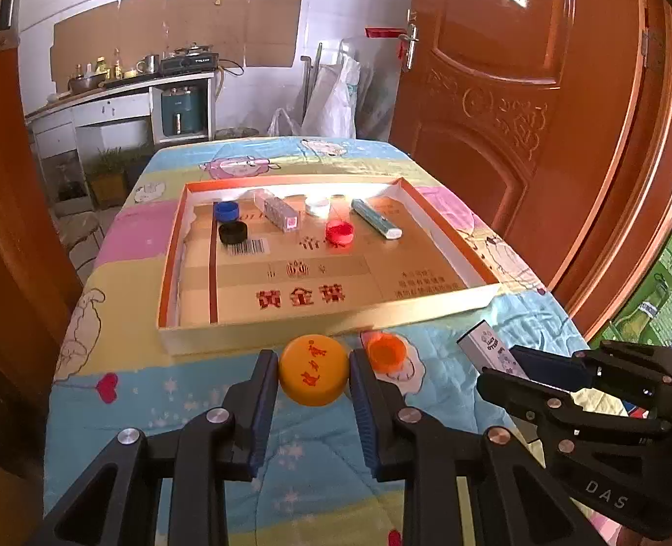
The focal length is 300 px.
Input: Depth difference? the spot at pixel (108, 195) vs. the spot at pixel (361, 333). Give it in cm.
Output: 115.7 cm
Input: Please report the distance between the lens and the spot at pixel (247, 401). Give it in cm.
Output: 8.4 cm
Input: Work out how far the spot at pixel (219, 290) is from the camera's viewpoint. Give it in cm.
Output: 24.3 cm
Input: dist the spot at pixel (453, 407) to the spot at pixel (516, 326)? Give it in cm.
Output: 13.2 cm
Input: Is it more than 16 cm from the camera to the spot at pixel (516, 326)? Yes or no?
Output: yes
